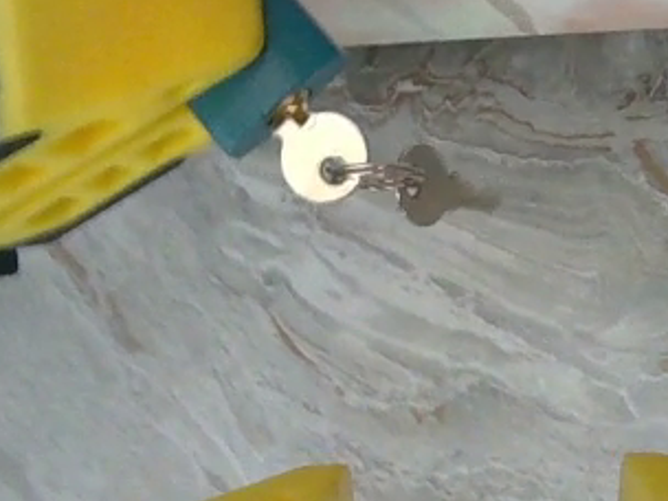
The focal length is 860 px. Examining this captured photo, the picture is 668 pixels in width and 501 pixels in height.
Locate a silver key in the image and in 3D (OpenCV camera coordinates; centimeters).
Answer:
(319, 154), at (-0.2, -1.5, 13.8)

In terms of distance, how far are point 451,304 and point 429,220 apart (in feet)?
0.08

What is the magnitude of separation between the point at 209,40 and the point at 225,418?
18.7 centimetres

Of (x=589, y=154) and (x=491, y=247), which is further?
(x=491, y=247)

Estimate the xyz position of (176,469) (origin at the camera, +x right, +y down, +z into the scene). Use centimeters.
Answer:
(-5.2, 7.4, 31.2)

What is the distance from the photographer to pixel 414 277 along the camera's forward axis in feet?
0.78

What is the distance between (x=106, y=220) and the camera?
0.37 meters

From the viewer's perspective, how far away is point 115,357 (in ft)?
1.15

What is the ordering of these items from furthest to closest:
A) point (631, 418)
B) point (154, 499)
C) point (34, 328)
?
1. point (34, 328)
2. point (154, 499)
3. point (631, 418)

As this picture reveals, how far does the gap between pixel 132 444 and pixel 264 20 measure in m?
0.23

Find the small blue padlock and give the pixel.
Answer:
(273, 67)

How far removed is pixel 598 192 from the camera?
7.65 inches

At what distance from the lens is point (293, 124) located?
13.7 cm

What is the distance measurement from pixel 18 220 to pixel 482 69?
0.12m

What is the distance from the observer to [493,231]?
21.7cm

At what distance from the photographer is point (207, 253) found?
0.31 metres

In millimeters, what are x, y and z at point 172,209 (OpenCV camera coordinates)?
(-58, -16, 330)

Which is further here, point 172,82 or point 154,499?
point 154,499

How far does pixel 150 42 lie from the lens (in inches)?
4.95
